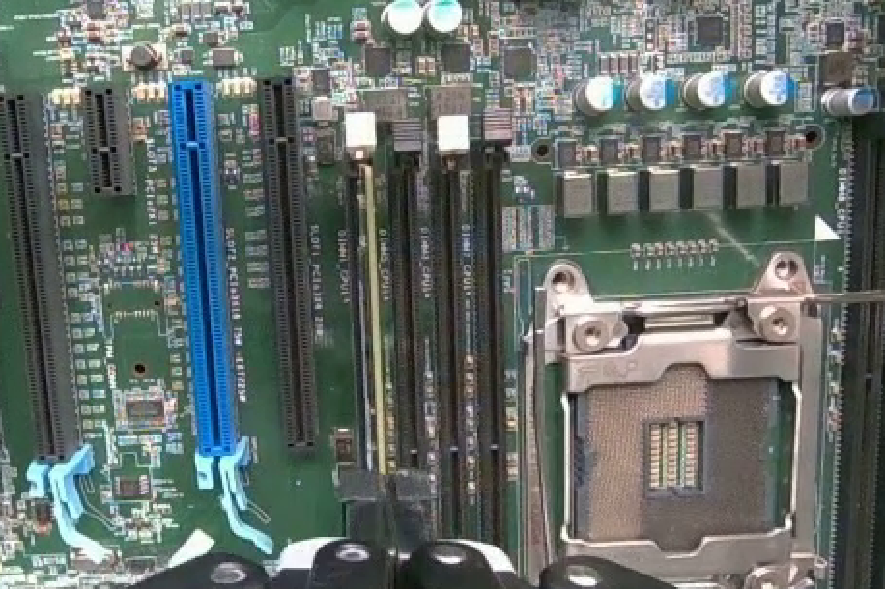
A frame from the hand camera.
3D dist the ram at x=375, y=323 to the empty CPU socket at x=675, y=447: 8.5 cm
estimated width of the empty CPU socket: 4.8 cm
